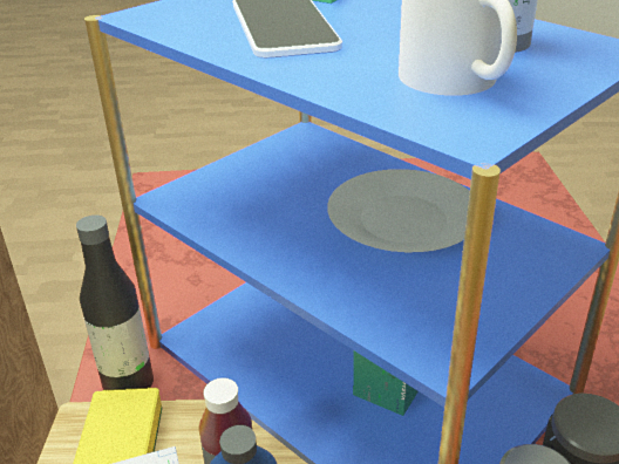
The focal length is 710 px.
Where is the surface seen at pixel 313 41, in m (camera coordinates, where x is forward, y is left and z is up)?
(0.588, -0.003, 0.160)

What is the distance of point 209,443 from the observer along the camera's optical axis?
0.653 metres

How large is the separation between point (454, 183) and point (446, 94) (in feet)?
0.893

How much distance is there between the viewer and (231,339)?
90.1 centimetres

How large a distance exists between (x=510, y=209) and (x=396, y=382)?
22.6 cm

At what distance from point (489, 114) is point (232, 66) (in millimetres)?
211

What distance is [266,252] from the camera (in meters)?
0.704

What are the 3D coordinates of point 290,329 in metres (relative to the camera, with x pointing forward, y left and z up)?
(0.912, 0.025, -0.126)

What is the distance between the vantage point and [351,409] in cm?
80.0

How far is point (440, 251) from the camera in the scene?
0.698m

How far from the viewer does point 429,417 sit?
78.7 centimetres

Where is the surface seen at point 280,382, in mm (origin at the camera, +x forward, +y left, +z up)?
(838, 34, -177)

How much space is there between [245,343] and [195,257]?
225 millimetres

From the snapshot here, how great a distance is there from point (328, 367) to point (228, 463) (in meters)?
0.273

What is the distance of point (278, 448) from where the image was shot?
2.538 ft

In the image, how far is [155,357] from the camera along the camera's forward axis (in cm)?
89.7

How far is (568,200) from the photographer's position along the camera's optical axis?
3.859 ft
